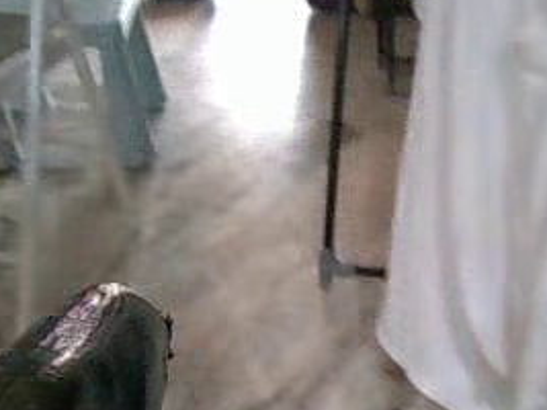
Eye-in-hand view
How much farther the surface at (283, 392) is than the surface at (107, 357) from the camera: 107 centimeters.
The depth gap between the surface at (3, 394) and the farther surface at (291, 398) is 107 centimeters.
The scene depth at the surface at (496, 183) is 84 centimeters.
